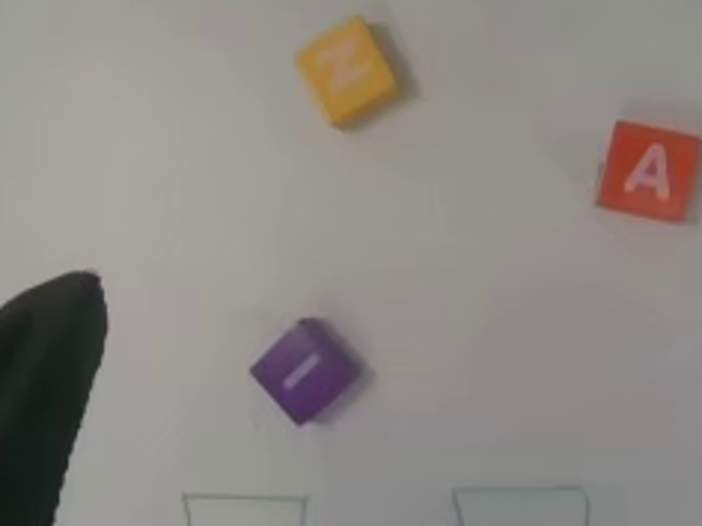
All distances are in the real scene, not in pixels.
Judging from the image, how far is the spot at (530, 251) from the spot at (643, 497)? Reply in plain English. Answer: A straight line from the spot at (530, 251) to the spot at (643, 497) would be 0.100 meters long.
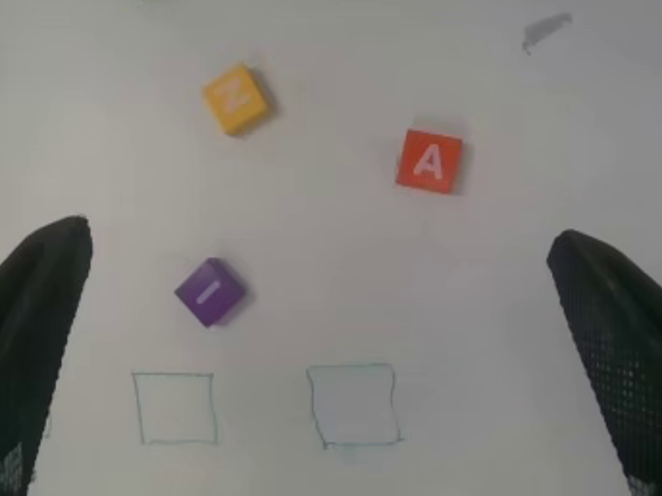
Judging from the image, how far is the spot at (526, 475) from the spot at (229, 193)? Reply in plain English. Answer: A straight line from the spot at (526, 475) to the spot at (229, 193) would be 0.235 meters long.
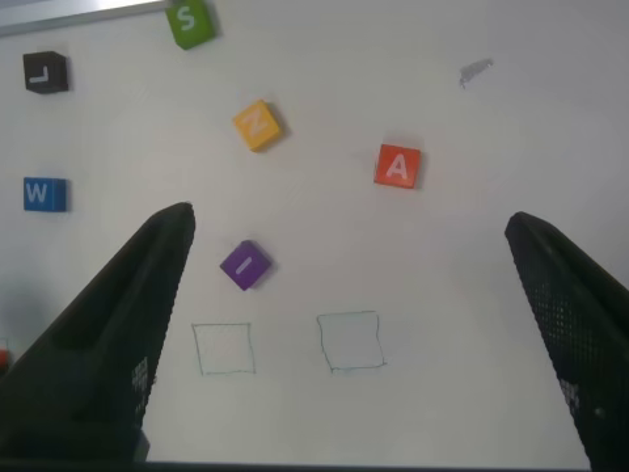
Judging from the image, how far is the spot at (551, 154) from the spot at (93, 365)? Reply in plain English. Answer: A straight line from the spot at (551, 154) to the spot at (93, 365) would be 0.338 meters long.
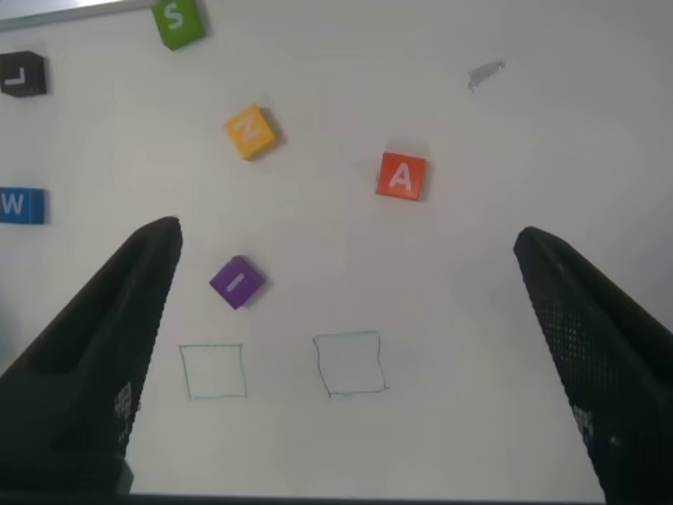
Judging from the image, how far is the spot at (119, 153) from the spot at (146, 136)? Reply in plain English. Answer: A straight line from the spot at (119, 153) to the spot at (146, 136) would be 0.026 meters long.
